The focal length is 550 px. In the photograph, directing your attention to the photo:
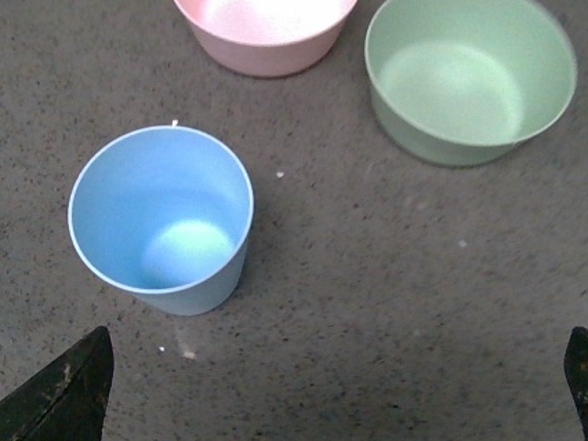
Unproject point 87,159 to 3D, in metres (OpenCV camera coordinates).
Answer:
(-0.124, -0.037, 0.328)

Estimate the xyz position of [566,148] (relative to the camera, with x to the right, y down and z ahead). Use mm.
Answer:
(168, -45, 341)

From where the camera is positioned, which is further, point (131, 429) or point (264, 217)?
point (264, 217)

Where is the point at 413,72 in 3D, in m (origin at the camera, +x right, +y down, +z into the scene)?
(0.077, -0.096, 0.354)

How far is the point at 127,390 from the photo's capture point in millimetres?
273

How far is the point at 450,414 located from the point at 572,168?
168 mm

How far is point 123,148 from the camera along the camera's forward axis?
0.787 ft

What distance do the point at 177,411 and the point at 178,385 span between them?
13 millimetres

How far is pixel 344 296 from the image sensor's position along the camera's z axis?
0.972 feet

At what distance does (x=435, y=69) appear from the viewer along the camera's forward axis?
357 millimetres

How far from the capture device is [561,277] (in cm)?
30.5

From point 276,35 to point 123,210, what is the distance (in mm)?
178

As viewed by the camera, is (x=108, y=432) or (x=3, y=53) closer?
(x=108, y=432)

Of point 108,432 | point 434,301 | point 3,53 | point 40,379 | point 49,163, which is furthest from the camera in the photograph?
point 3,53

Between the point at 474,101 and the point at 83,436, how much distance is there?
1.055 feet

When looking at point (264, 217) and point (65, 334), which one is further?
point (264, 217)

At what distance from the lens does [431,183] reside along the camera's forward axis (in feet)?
1.071

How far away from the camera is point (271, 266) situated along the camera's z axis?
30.2cm

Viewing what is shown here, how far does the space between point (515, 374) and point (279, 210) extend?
0.152 meters

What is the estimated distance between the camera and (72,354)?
0.088 m

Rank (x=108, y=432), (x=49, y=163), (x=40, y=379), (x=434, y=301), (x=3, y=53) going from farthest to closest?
(x=3, y=53) → (x=49, y=163) → (x=434, y=301) → (x=108, y=432) → (x=40, y=379)

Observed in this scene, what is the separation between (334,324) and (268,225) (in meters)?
0.067

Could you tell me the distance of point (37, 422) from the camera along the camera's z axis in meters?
0.073
